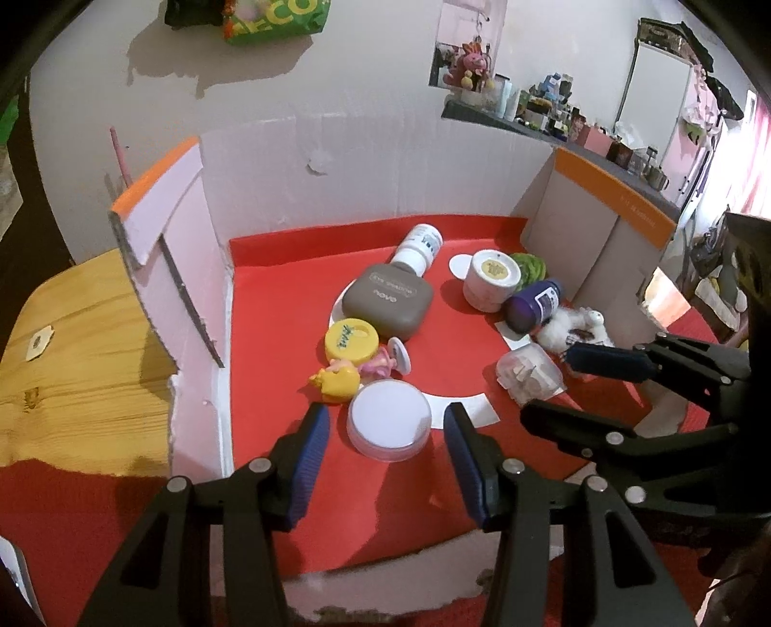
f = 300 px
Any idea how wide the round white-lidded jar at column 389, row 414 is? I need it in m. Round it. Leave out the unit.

0.04

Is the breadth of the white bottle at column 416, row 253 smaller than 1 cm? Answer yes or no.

no

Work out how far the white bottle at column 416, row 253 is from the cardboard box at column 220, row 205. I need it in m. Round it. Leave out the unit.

0.14

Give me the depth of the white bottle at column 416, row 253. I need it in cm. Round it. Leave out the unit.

19

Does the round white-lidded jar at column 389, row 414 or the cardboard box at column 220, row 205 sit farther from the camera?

cardboard box

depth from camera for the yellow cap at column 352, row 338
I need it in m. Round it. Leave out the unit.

0.16

